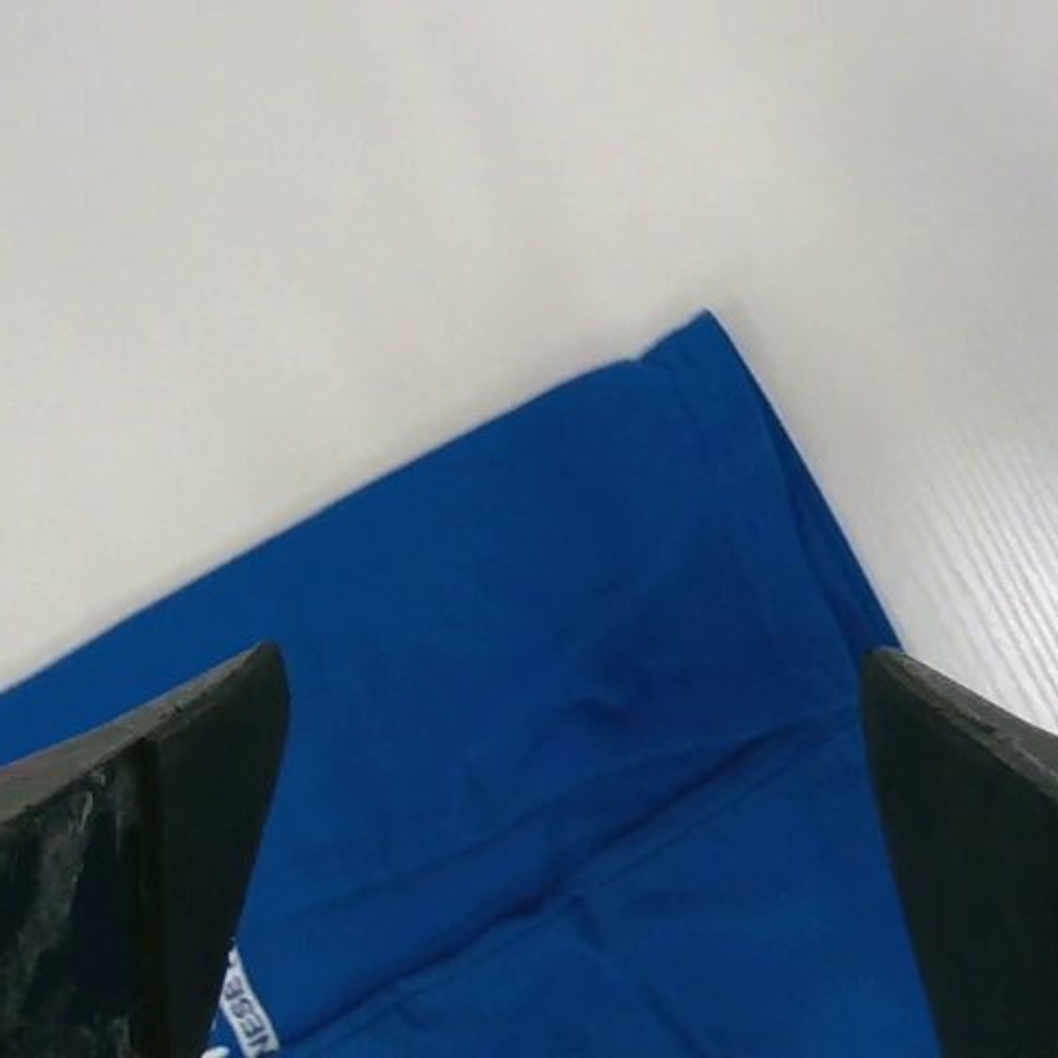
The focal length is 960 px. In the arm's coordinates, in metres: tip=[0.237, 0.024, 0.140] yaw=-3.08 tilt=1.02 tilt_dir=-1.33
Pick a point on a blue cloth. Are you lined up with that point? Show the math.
Blue cloth: at (571, 876)
Spot straight below the gripper: (704, 664)
Gap right in the image ≈ -0.040 m
Gap up in the image ≈ -0.061 m
Image right, in the arm's axes = (cos(yaw), sin(yaw)) = (cos(-3.08), sin(-3.08)) = (-0.998, -0.062)
Image up, in the arm's axes = (-sin(yaw), cos(yaw)) = (0.062, -0.998)
Move = gap right * image right + gap up * image up = -0.040 * (-0.998, -0.062) + (-0.061) * (0.062, -0.998) = (0.036, 0.063) m
Goal = tip + move = (0.237, 0.024) + (0.036, 0.063) = (0.273, 0.087) m
Distance to move = sqrt(0.036^2 + 0.063^2) = 0.073 m
Lined up (within 0.02 m)? 0.073 >= 0.02, so no
